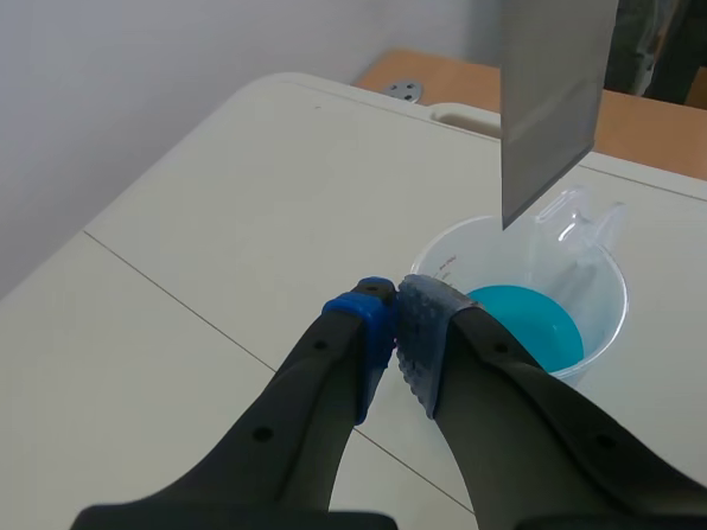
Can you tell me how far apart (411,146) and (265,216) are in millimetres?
137

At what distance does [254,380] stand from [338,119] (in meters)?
0.262

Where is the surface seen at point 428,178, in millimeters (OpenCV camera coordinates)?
(60, -69, 375)

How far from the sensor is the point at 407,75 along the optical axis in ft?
2.794

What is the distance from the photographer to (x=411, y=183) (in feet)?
1.237

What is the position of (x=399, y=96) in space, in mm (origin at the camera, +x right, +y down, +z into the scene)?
(79, -292, 819)

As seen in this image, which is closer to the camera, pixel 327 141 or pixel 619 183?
pixel 619 183

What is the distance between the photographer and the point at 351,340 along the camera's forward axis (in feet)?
0.272

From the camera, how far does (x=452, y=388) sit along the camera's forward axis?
8.7 centimetres

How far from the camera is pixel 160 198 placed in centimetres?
43.7

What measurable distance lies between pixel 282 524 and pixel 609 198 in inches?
13.65

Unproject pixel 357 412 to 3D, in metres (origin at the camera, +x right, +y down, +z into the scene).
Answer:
(0.001, 0.030, 0.094)

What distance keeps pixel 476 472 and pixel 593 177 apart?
316 millimetres

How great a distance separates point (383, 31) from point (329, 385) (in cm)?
89.4

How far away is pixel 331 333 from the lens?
84 mm

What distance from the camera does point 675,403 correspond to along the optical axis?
23.9 centimetres

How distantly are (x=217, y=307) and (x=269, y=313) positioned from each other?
0.144 ft

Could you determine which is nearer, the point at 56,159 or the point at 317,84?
the point at 317,84

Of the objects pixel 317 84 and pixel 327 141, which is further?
pixel 317 84

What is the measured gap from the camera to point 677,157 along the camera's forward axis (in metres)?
0.557

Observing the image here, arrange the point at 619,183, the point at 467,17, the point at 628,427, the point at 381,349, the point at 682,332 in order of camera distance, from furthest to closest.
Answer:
the point at 467,17 → the point at 619,183 → the point at 682,332 → the point at 628,427 → the point at 381,349

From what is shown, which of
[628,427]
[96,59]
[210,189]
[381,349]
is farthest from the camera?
[96,59]

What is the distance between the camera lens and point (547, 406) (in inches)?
2.43
